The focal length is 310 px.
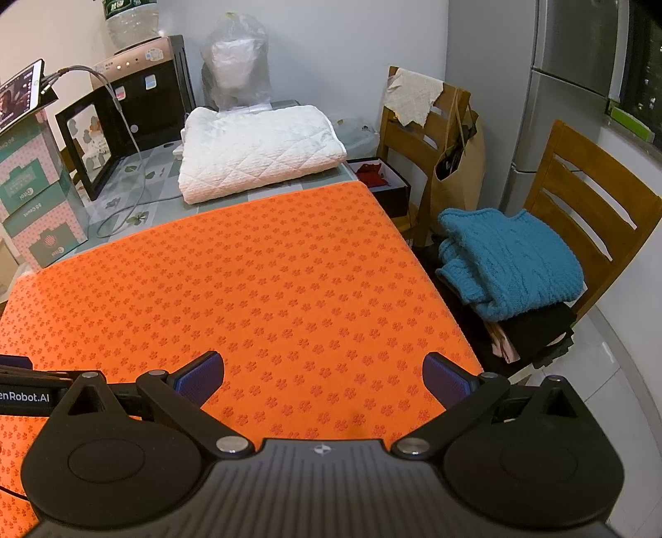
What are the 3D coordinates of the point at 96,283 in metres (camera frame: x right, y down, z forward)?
(-0.385, 0.002, 0.405)

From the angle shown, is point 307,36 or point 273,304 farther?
point 307,36

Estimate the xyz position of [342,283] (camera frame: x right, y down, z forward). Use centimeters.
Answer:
(1.8, 0.2, 38.0)

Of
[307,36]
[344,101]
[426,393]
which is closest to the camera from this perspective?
[426,393]

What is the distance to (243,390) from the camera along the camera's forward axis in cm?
29.3

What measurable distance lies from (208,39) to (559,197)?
1.130 meters

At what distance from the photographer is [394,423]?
0.861 ft

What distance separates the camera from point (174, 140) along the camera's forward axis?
2.643 ft

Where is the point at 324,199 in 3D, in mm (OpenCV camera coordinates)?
(-7, -139, 506)

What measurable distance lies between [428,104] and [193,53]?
2.736ft

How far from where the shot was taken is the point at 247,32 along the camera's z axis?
0.698 m

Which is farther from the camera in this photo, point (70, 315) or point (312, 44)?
point (312, 44)

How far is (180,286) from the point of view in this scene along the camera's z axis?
1.296 feet

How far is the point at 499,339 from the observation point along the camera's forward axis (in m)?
0.554

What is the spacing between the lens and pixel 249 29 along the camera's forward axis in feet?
2.291

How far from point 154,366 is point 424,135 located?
1.026 meters

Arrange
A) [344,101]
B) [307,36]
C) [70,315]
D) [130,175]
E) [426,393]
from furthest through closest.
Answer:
1. [344,101]
2. [307,36]
3. [130,175]
4. [70,315]
5. [426,393]

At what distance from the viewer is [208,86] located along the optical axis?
2.545ft

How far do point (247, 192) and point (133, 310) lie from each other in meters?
0.295

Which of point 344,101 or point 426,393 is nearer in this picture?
point 426,393

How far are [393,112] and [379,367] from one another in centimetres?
104.3

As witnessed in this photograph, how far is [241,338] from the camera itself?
0.335m

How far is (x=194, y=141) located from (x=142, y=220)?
7.36 inches
